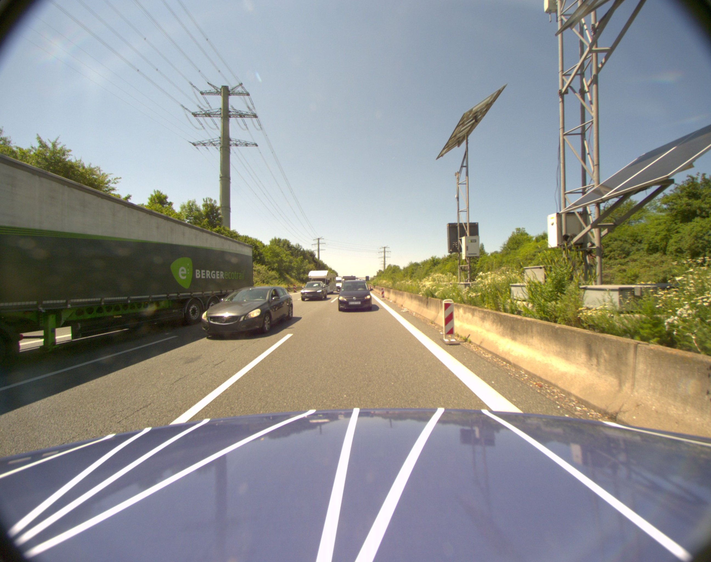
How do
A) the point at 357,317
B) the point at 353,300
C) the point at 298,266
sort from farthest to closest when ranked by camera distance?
the point at 298,266 → the point at 353,300 → the point at 357,317

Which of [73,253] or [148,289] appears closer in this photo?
[73,253]

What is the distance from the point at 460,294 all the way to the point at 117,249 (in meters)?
9.45

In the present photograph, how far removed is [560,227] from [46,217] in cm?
989

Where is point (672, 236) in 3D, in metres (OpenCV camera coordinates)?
(26.82, -3.99, 21.23)

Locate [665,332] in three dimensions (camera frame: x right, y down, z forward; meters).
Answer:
(3.00, 0.47, 2.42)

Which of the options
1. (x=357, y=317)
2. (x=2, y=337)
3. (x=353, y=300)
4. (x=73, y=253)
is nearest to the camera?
(x=2, y=337)

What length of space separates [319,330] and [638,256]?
33.6 m

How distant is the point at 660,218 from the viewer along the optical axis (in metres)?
22.2

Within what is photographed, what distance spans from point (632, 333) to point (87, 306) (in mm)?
9838

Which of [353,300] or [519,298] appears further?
[353,300]

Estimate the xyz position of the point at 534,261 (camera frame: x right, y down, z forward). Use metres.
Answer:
(26.44, -3.32, 37.25)

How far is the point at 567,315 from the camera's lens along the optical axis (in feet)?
11.8

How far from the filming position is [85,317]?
6362mm

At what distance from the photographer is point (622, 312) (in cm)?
305

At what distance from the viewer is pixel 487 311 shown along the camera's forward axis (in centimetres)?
614

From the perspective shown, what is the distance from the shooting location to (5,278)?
4439mm

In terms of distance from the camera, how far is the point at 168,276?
27.4 ft

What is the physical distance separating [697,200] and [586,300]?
3243 cm

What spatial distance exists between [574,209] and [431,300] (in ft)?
19.7

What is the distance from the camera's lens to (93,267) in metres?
5.96

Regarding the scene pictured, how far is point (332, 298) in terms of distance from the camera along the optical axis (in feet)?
78.7
